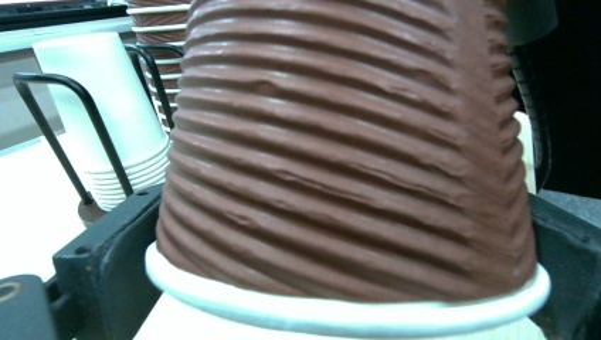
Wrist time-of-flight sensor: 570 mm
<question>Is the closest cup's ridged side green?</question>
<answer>No, the closest cup's ridged side is brown.</answer>
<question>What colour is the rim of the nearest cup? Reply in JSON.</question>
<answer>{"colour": "white"}</answer>
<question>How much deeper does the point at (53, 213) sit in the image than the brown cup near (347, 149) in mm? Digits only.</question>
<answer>236</answer>
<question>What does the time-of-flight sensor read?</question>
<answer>The time-of-flight sensor reads 570 mm.</answer>
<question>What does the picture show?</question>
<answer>A ridged brown paper cup is upside down between dark gripper jaws, with stacks of white and brown cups in black wire holders behind it.</answer>
